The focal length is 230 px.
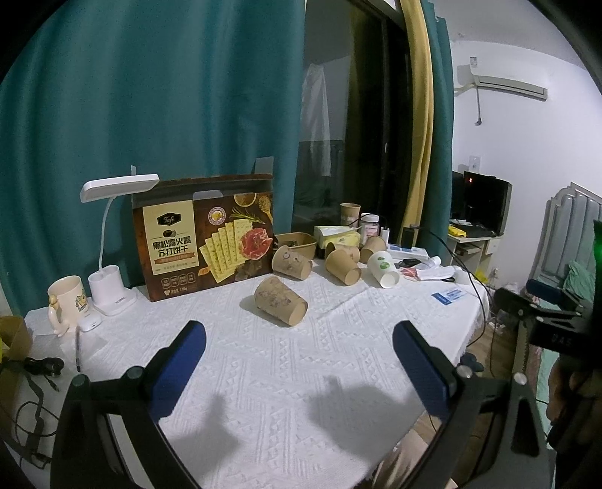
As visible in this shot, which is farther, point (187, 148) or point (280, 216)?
point (280, 216)

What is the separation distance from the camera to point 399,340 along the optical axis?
0.099 meters

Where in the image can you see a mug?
(68, 301)

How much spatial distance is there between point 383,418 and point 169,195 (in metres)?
0.528

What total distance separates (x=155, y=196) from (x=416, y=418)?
582 millimetres

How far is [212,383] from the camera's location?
28.0 centimetres

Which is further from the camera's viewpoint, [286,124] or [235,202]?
[286,124]

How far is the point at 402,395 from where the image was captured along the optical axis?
26.5 centimetres

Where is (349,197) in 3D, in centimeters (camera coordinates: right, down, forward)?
(32.0, -36.3, 139.2)

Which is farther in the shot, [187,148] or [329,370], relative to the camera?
[187,148]

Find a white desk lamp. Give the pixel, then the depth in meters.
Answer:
(107,287), 0.382 meters

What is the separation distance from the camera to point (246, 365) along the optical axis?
1.054 ft

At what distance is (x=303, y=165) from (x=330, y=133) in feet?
0.951

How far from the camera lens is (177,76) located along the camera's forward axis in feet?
1.236

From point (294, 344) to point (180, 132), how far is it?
0.541 metres

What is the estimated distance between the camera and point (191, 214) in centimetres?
44.3

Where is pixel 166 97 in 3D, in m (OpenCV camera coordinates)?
(-0.317, -0.379, 0.390)

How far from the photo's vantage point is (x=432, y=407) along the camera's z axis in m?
0.062

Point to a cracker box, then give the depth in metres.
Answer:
(207, 241), 0.485 metres

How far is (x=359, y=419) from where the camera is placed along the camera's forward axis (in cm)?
23.5
